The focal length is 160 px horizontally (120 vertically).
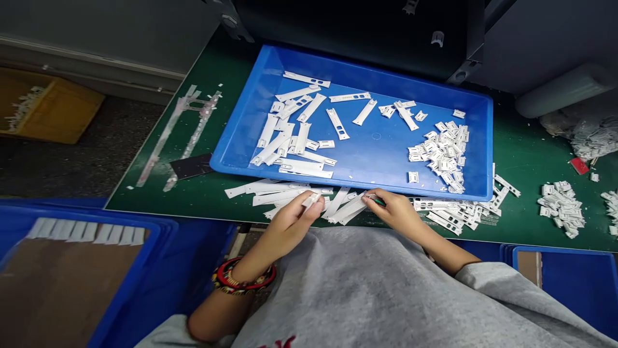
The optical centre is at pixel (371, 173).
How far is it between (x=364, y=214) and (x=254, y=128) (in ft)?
1.172

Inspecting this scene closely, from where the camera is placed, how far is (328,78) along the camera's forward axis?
1.335 ft

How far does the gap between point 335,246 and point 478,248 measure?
48.4 centimetres

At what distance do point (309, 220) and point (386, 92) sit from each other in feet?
1.503

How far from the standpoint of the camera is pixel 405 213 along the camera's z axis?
251mm

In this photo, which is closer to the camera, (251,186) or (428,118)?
(251,186)

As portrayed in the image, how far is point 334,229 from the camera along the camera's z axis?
0.328 metres

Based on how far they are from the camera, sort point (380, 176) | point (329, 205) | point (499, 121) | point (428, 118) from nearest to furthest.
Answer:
point (329, 205)
point (380, 176)
point (428, 118)
point (499, 121)

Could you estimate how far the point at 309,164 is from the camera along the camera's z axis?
1.174 ft

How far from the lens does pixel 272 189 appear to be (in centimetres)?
33.3

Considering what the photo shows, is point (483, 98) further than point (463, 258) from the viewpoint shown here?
Yes

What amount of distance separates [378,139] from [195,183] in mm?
414

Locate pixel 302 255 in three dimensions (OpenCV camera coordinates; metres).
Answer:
(-0.111, 0.175, 0.252)

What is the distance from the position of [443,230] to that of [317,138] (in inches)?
17.24

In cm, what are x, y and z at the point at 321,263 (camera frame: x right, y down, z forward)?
(-6.9, 16.6, 21.7)

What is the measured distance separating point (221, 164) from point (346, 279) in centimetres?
30.1

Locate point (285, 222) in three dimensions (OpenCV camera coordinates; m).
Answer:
(-0.104, 0.079, 0.190)

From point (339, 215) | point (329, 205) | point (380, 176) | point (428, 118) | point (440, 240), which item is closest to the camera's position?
point (440, 240)

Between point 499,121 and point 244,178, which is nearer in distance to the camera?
point 244,178

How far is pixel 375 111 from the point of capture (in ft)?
1.376

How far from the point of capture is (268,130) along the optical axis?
14.06 inches

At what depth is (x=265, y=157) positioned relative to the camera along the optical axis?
34.0 centimetres

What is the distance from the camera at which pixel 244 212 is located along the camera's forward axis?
0.329 metres
